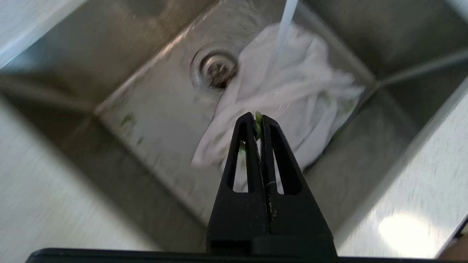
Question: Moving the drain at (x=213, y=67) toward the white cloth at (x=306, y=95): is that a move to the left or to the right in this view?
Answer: right

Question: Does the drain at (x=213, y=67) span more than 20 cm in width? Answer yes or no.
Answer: no

